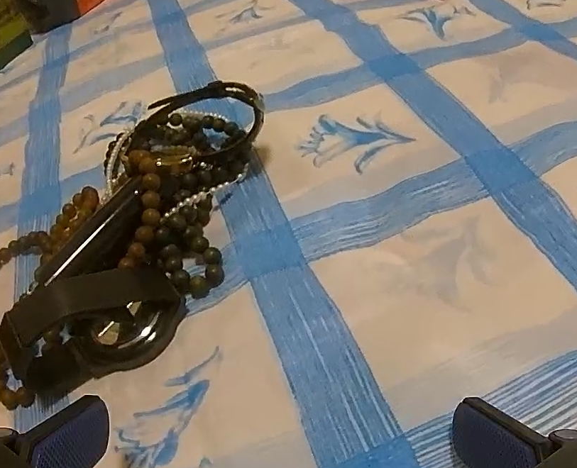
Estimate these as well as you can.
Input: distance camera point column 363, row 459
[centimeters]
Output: 15.6
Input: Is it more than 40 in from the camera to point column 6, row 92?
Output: No.
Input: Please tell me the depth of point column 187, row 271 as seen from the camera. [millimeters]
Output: 227
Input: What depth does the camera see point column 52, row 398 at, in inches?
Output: 7.7
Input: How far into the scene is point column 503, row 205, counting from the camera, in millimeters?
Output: 219
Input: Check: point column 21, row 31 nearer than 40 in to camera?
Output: Yes.
